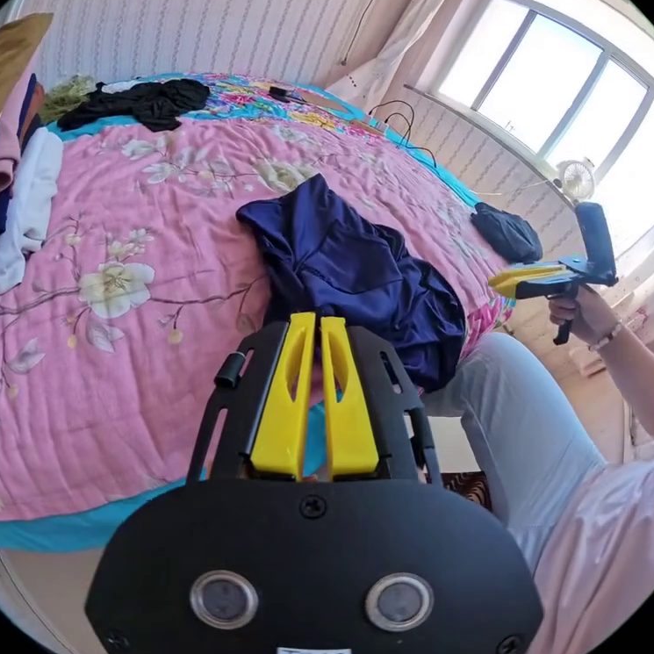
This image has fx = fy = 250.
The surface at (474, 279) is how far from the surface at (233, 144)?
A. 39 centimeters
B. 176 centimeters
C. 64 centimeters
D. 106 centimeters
C
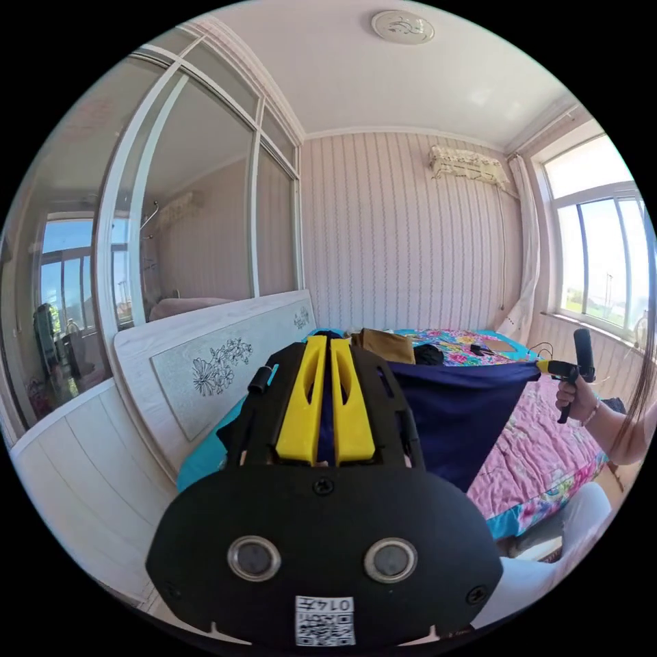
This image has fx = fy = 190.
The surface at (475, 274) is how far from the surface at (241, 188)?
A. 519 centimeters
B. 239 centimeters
B
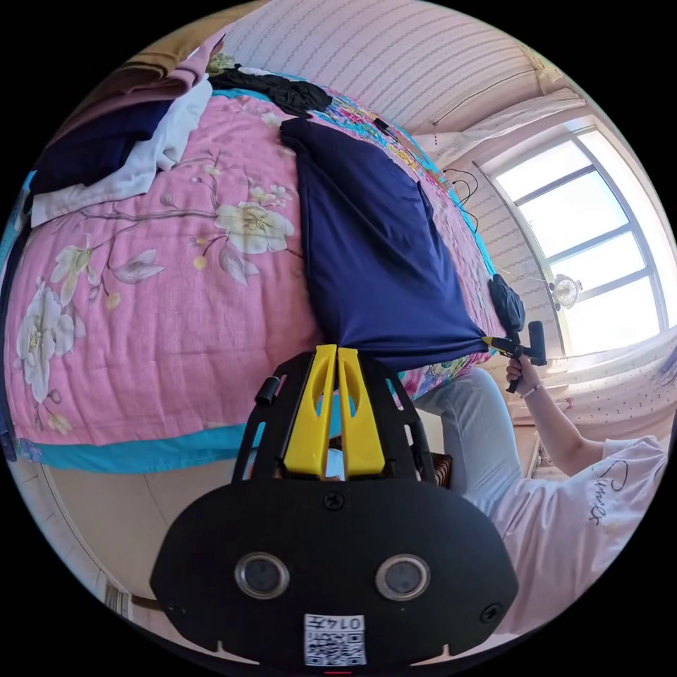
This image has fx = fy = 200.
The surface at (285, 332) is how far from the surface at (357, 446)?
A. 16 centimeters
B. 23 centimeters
A
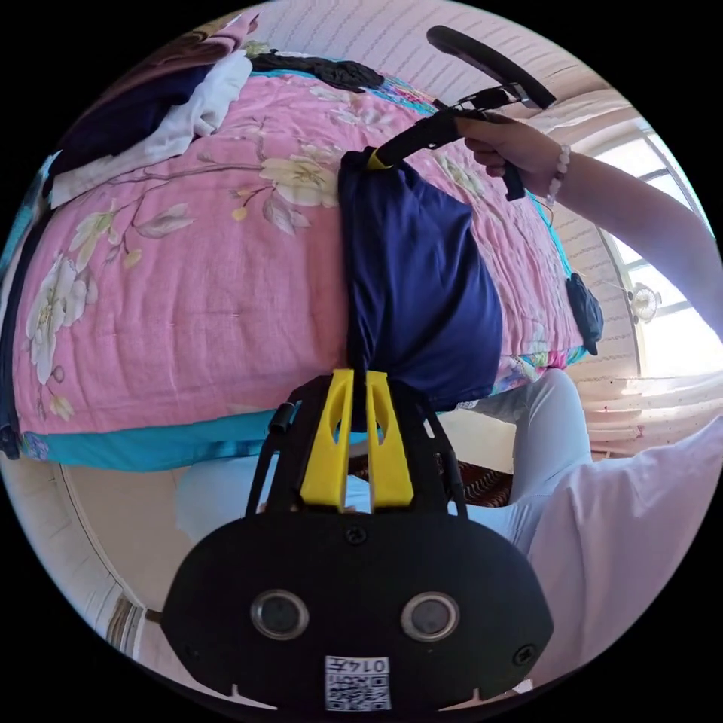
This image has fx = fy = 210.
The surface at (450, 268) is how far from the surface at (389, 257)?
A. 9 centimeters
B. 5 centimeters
A
